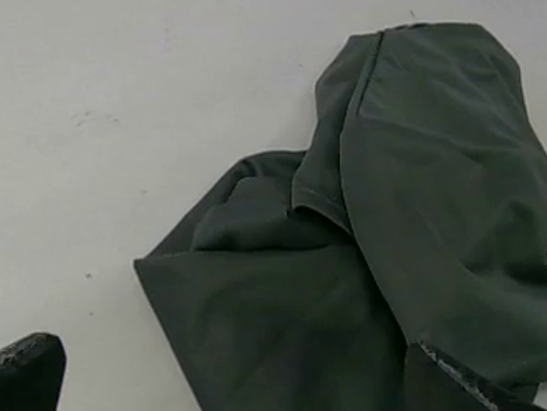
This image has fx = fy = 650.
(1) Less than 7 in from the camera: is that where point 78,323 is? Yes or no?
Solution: No
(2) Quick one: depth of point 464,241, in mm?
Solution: It's 325 mm away.
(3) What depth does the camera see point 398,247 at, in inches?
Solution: It's roughly 12.5 in from the lens.
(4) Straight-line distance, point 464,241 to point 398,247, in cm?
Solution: Straight line: 3.5 cm.
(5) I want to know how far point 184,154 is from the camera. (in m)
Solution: Maybe 0.403 m.
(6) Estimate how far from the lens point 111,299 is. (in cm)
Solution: About 33.4 cm from the camera.
